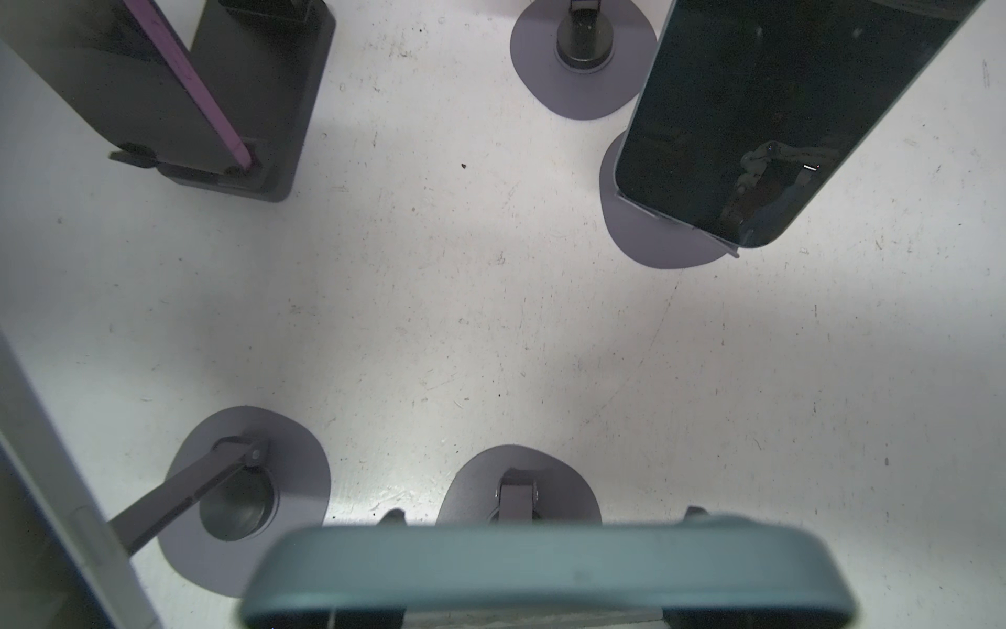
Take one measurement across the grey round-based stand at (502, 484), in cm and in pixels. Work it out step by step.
Actual span ≈ 7.0 cm
Opposite edges: (450, 485), (587, 483)
Span in the image = sqrt((587 - 450)^2 + (485 - 483)^2) = 137 px
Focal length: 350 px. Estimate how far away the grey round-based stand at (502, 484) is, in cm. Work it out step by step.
Distance from the camera = focal length * actual span / span in the image = 350 * 7.0 / 137 = 17.9 cm
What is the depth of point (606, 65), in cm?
21.0
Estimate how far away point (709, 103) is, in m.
0.116
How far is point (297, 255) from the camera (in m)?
0.198
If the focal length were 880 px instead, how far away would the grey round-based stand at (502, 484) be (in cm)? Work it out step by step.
Distance from the camera = focal length * actual span / span in the image = 880 * 7.0 / 137 = 45.0 cm
